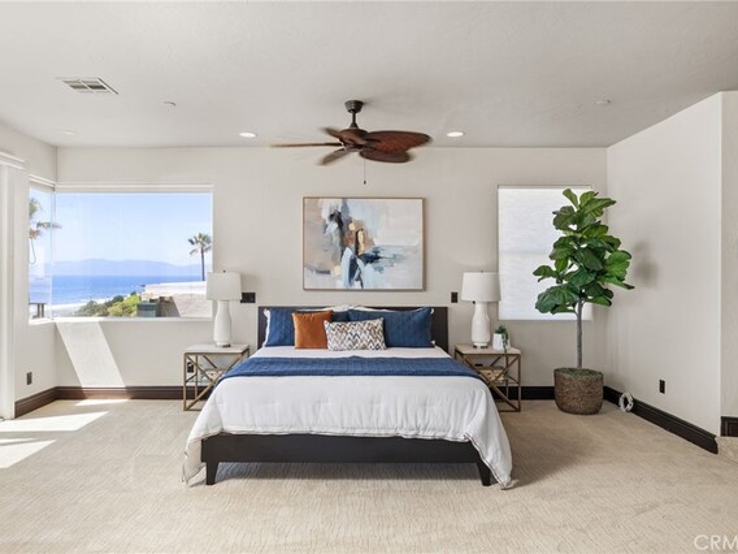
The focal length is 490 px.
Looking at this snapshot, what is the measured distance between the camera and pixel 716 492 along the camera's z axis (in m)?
3.02

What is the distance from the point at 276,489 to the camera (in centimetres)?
300

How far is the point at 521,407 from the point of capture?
4.97 m

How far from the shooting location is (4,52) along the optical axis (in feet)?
9.57

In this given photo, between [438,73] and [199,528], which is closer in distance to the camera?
[199,528]

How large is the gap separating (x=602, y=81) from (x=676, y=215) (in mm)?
1465

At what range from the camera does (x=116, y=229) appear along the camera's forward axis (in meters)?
5.30

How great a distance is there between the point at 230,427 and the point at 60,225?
364 cm

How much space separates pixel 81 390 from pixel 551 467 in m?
4.66

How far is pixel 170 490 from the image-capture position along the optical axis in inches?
116

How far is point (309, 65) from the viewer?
316cm

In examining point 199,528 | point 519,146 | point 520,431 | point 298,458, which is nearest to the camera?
point 199,528

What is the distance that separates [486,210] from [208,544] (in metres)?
4.09

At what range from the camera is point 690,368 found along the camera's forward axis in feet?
13.2

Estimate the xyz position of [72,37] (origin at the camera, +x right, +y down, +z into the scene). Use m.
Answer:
(-1.69, -1.36, 2.74)

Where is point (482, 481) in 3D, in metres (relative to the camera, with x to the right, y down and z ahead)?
(0.71, 1.28, 3.08)

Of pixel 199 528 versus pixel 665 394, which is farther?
pixel 665 394

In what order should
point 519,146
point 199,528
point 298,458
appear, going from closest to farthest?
point 199,528
point 298,458
point 519,146

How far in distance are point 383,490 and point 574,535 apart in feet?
3.50

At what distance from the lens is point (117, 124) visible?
434 cm

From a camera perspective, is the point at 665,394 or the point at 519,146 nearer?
the point at 665,394

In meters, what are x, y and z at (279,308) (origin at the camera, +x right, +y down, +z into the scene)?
(-0.94, 0.33, 5.11)

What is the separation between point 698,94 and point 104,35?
408 centimetres
